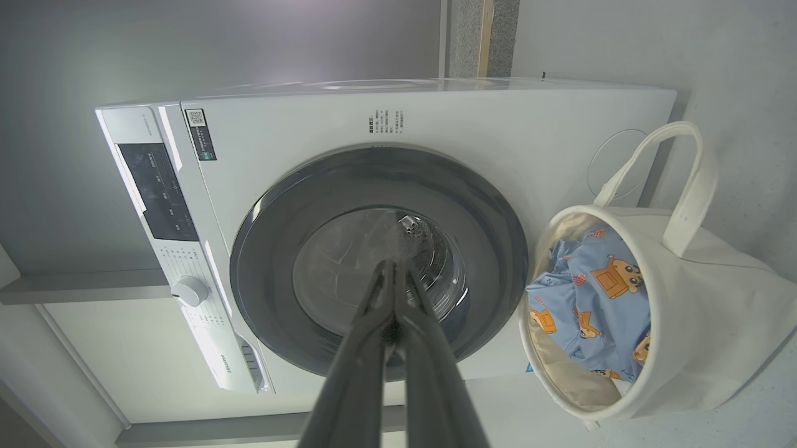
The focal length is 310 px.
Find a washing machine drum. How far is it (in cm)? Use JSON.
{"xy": [375, 204], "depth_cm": 44.6}
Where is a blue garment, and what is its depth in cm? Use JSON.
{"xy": [588, 296], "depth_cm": 39.0}
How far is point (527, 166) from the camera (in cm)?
45.8
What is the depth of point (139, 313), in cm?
141.1
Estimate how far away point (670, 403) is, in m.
0.374
